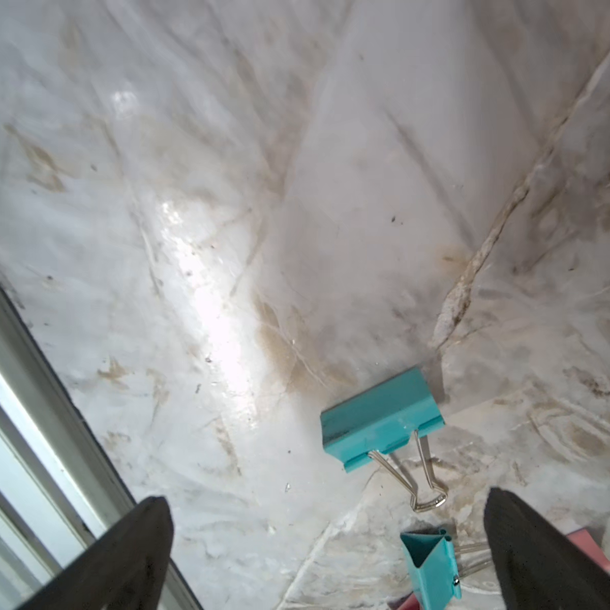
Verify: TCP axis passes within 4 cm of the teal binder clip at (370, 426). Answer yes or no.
yes
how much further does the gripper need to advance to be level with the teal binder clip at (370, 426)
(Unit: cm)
4.9 cm
